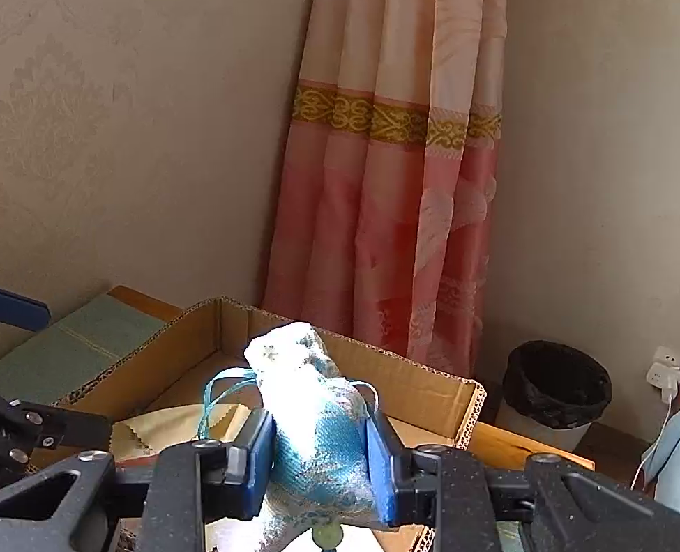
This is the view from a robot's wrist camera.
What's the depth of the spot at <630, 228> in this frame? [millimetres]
1030 mm
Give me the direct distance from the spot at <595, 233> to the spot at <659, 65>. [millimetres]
412 mm
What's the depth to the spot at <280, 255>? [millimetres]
914 mm
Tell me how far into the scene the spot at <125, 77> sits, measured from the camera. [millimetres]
507 mm
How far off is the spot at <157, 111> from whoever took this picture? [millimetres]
575 mm
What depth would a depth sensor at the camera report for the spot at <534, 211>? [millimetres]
1115 mm
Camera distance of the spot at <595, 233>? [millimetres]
1070 mm
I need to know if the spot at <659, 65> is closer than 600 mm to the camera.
no
